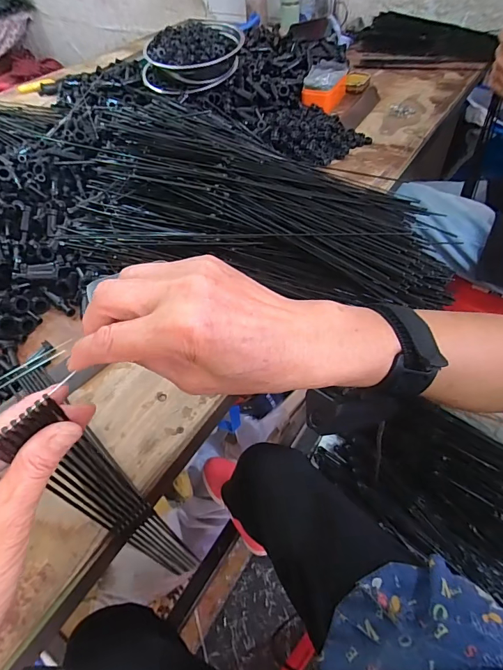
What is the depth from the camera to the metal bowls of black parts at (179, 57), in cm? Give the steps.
Opposite edges: (143, 58), (238, 58)
True span parallel to the image plane ≈ 21.8 cm
Span in pixels = 238 - 143 = 95 px
Focal length ≈ 390 px
Distance from the camera = focal length · true span / span in pixels = 390 · 21.8 / 95 = 89.5 cm
